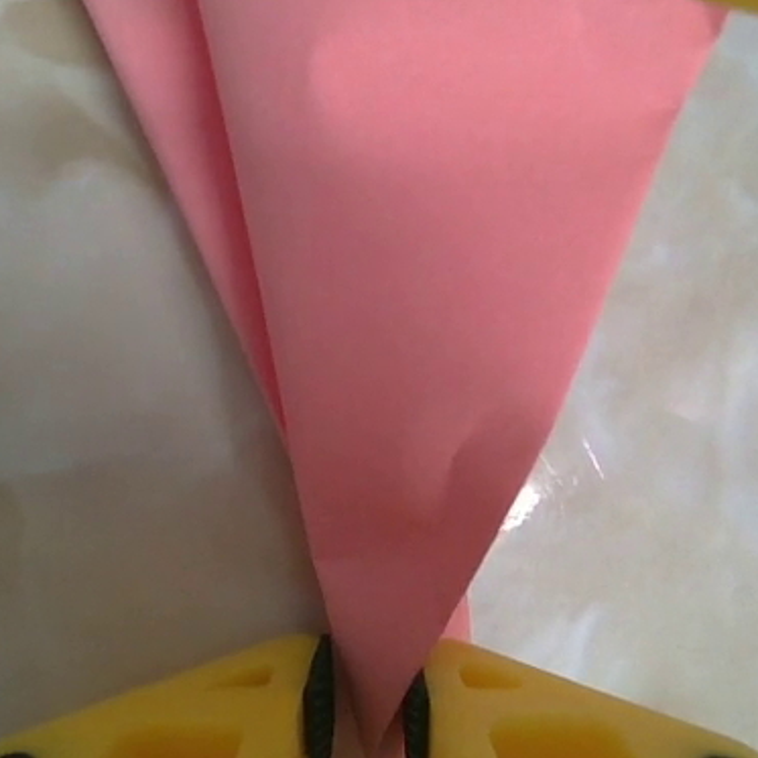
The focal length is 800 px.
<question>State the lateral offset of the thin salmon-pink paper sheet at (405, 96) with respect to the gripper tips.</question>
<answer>right 0.3 centimeters</answer>
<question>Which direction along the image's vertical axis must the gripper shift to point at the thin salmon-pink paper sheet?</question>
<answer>up</answer>
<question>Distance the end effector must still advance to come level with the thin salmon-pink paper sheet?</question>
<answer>0.6 centimeters</answer>
